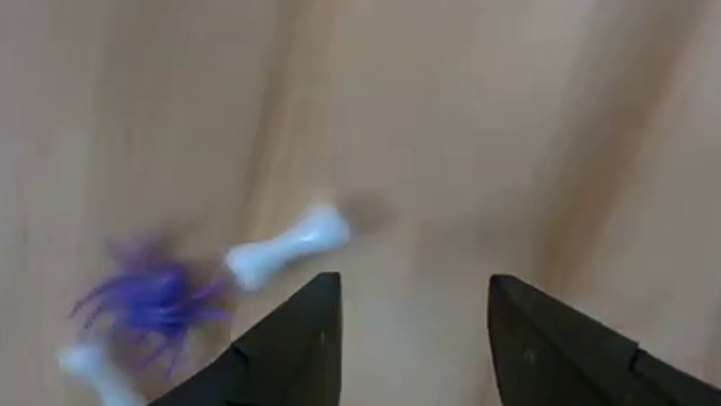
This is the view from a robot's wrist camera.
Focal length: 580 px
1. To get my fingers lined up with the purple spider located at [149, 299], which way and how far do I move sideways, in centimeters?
5.6cm to the left
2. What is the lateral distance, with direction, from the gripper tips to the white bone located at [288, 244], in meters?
0.026m to the left
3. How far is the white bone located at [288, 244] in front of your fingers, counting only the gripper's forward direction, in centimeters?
Approximately 1.1cm
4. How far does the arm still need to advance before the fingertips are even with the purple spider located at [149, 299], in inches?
Approximately 0.5in
